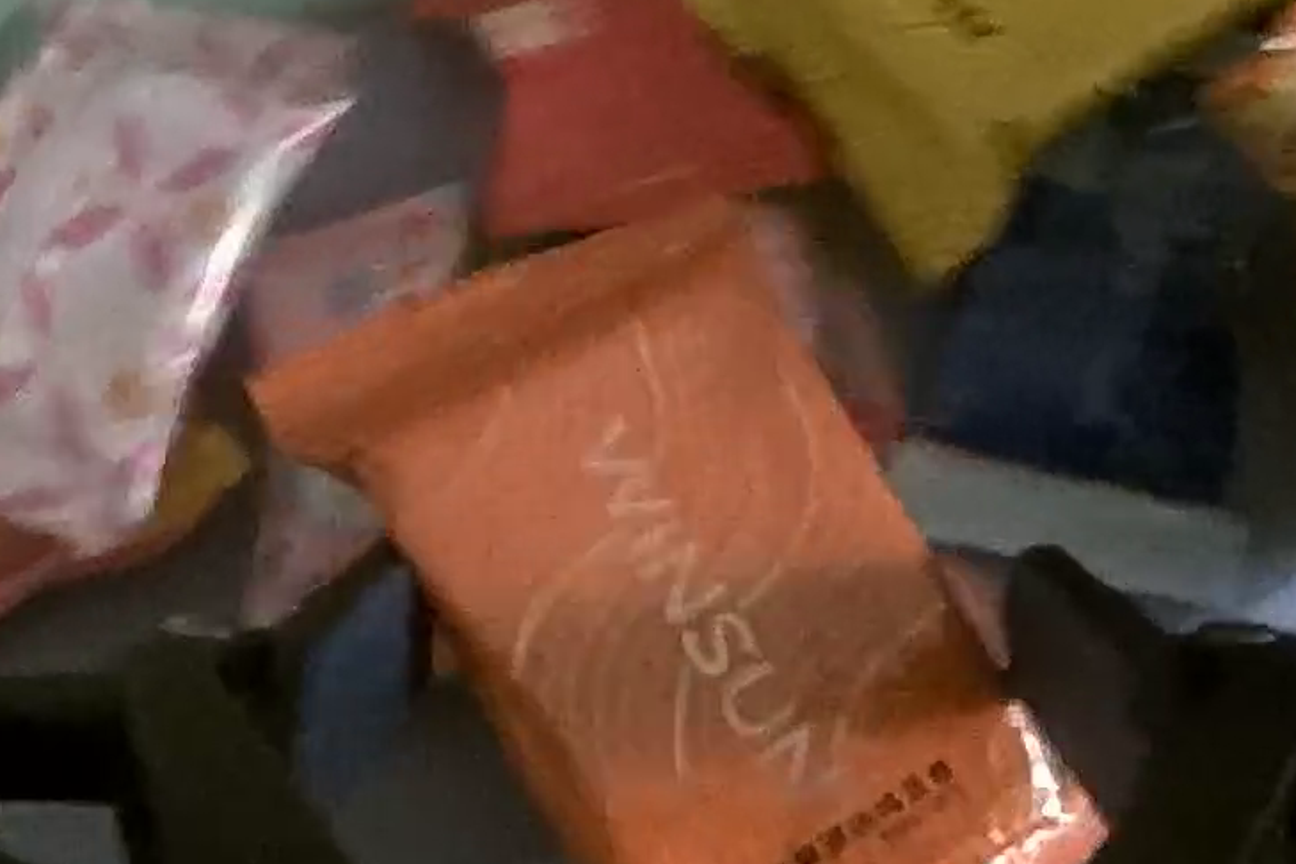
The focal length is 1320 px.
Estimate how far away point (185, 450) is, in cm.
18.0
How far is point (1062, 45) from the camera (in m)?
0.184
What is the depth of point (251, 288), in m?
0.192
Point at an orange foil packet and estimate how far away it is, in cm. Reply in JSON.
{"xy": [713, 642], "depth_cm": 13.4}
